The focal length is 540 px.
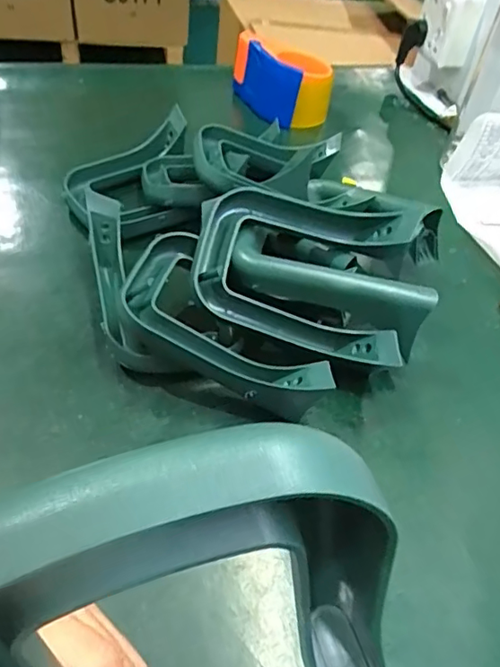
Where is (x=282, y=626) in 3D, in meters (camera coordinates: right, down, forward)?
(0.018, 0.165, 0.298)

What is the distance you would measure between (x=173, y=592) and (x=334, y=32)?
1118 millimetres

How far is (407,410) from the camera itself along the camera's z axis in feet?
1.378

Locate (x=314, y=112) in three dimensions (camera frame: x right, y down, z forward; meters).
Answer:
(0.086, -0.294, 0.723)

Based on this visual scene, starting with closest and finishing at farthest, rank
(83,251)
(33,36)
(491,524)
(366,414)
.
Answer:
(491,524), (366,414), (83,251), (33,36)

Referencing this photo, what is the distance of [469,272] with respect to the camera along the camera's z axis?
20.77 inches

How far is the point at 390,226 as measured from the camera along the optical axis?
42.8 centimetres

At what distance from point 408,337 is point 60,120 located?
0.504m

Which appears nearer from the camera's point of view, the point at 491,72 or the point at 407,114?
the point at 491,72

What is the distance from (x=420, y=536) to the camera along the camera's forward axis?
342mm

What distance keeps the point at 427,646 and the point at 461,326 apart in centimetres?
27.5

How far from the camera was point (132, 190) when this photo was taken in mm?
581

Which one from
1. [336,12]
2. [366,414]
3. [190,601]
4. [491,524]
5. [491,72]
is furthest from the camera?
[336,12]

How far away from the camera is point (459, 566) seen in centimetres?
33.3

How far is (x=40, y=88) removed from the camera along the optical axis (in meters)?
0.705

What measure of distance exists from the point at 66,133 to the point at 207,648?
22.48 inches

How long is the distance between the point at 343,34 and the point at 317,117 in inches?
19.59

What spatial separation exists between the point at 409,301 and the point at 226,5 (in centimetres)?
98.7

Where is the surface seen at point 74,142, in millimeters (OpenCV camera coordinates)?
(-205, -223, 629)

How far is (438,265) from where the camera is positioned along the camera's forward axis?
51.3cm

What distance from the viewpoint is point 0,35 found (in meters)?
2.354

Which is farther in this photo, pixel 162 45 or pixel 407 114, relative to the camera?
pixel 162 45

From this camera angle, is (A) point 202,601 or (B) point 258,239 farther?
(B) point 258,239
